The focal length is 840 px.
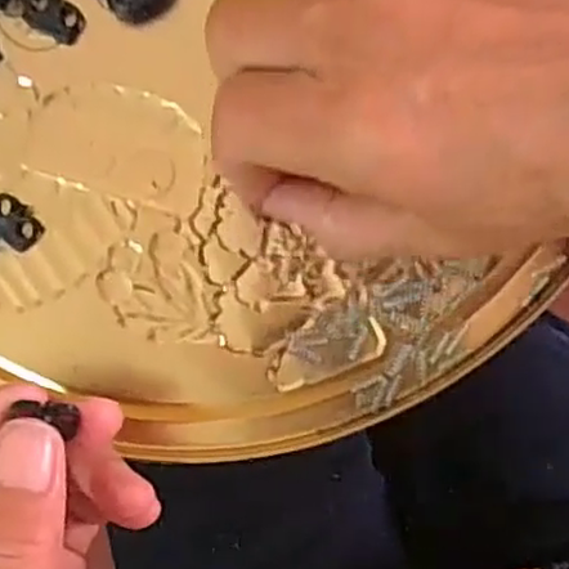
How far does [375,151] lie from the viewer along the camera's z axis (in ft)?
0.649

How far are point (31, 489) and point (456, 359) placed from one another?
13.9cm

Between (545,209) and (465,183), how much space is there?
0.066 feet

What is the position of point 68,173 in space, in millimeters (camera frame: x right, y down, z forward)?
(-70, -35, 279)

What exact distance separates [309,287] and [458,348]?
51mm

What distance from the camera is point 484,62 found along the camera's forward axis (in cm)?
19.4

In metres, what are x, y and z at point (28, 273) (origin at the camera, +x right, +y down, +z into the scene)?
(-0.084, -0.003, 0.276)

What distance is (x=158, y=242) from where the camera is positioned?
275mm

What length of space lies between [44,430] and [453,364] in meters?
0.131

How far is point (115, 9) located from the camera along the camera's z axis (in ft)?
0.919

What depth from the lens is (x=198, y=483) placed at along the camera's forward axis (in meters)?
0.407

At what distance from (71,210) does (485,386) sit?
222 mm

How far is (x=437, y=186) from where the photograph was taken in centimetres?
20.3

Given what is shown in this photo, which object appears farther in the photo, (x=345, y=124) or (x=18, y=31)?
(x=18, y=31)

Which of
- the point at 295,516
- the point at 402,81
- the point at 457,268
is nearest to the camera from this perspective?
the point at 402,81

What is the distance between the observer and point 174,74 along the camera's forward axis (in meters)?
0.280

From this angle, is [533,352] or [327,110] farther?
[533,352]

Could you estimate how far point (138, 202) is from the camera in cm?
27.6

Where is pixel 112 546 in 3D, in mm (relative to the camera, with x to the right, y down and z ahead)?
(-83, 126, 390)

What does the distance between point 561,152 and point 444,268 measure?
0.260 ft

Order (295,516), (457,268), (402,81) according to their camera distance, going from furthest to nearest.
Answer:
(295,516) → (457,268) → (402,81)

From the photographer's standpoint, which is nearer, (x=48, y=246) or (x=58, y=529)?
(x=58, y=529)

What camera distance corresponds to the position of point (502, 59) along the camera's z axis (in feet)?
0.637
